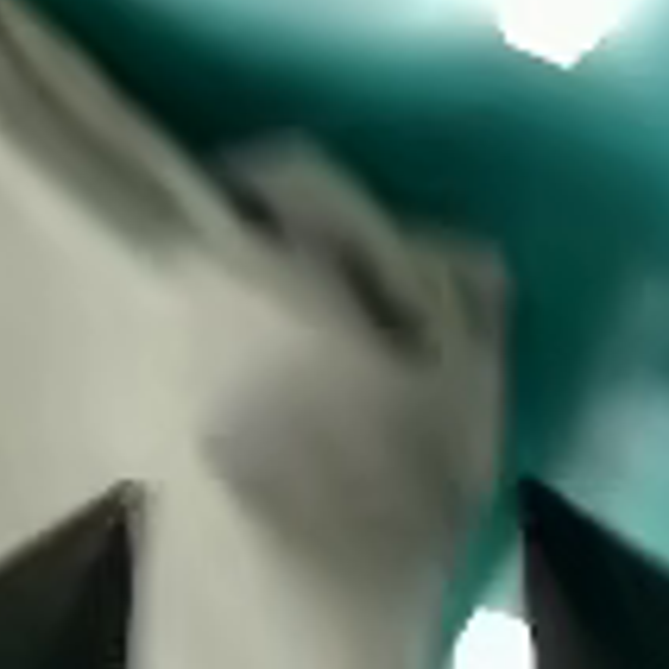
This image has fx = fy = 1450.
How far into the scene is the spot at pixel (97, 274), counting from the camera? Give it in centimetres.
16.0 centimetres
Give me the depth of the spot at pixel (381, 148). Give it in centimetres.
16.1 centimetres
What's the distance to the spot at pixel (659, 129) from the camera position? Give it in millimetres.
145 millimetres
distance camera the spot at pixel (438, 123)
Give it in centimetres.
15.6 centimetres
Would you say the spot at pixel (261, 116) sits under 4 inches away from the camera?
no
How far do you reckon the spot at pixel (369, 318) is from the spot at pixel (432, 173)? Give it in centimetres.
2.1 centimetres
